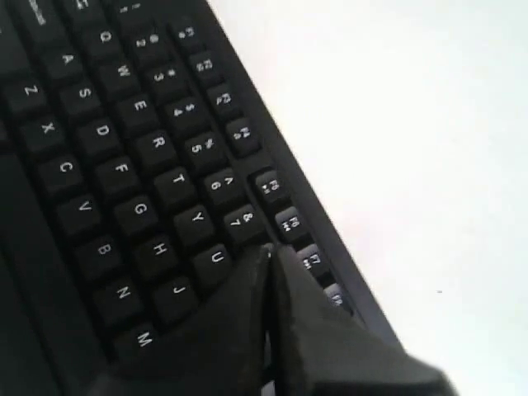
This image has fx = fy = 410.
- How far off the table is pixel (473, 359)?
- Its height is 0.0 inches.
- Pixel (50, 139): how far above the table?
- Its height is 0.7 inches.
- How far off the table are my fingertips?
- The tips are 2.8 inches up.
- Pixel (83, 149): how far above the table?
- Its height is 0.7 inches.
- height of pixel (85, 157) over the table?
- Its height is 0.7 inches.
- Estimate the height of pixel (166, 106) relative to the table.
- It's 0.8 inches up.
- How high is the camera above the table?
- The camera is at 7.5 inches.
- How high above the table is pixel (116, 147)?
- It's 0.7 inches up.
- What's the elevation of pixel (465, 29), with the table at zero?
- Its height is 0.0 inches.
